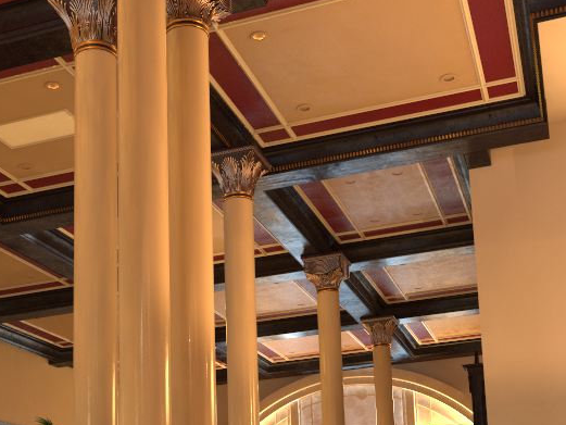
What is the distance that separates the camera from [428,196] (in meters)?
13.8

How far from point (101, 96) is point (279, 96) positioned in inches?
128

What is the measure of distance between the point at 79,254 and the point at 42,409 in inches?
549

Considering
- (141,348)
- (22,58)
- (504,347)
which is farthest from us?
(504,347)

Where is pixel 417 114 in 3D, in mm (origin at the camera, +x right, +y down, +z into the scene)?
(1546, -1095, 11478)

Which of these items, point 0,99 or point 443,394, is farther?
point 443,394

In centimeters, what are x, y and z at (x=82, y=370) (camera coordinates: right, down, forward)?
(-154, 120, 720)

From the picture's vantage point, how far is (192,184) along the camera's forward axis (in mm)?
7469

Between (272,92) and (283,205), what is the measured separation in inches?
105

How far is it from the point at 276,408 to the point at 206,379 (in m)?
16.9

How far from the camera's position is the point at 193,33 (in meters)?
7.96

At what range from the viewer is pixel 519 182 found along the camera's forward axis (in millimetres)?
12023

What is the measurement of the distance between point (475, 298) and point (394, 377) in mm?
4960

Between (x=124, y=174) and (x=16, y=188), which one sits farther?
(x=16, y=188)

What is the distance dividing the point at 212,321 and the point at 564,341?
5.60 m

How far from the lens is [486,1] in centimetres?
950

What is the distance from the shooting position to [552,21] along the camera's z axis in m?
10.1

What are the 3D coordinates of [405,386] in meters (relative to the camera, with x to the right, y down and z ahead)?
(3.04, 4.16, 22.59)

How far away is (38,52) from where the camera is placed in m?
9.27

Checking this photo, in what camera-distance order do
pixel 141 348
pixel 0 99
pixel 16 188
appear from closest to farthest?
pixel 141 348
pixel 0 99
pixel 16 188

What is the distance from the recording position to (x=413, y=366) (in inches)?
904

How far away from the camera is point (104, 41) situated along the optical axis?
27.0ft

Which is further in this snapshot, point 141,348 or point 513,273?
point 513,273
